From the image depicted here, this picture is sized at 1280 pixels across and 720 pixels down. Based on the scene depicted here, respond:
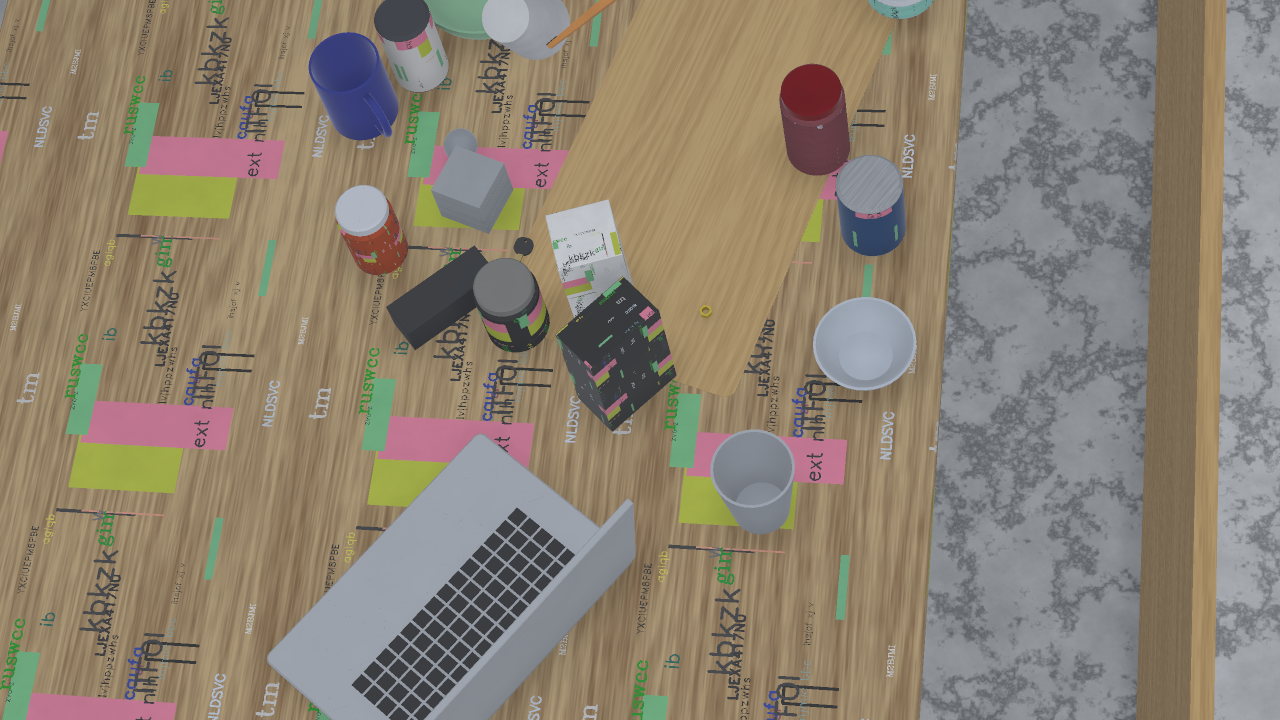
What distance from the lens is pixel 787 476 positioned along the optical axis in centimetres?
269.2

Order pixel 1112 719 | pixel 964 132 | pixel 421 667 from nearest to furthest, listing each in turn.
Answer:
pixel 421 667, pixel 1112 719, pixel 964 132

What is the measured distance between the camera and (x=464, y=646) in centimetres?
270.6

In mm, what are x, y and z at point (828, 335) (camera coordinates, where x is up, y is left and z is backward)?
(27, -209, -2799)

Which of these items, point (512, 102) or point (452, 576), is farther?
point (512, 102)

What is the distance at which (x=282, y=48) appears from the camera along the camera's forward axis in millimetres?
3076

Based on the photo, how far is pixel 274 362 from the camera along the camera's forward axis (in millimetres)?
2895

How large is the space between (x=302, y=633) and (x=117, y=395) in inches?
15.16

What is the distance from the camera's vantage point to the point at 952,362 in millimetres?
3502

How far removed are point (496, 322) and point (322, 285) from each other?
0.846 ft

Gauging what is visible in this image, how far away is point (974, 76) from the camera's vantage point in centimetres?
368.9

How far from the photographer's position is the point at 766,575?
106.69 inches

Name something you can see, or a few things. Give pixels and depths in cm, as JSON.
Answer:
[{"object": "box", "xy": [617, 353], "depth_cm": 267.2}, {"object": "laptop", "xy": [456, 597], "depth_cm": 273.1}]

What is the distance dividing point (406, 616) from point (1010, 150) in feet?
4.357

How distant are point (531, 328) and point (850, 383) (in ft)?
1.181

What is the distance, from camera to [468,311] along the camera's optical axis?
2.886m

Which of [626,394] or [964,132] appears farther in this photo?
[964,132]

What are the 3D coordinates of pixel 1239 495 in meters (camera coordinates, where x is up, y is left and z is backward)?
(-0.181, -0.800, -3.367)
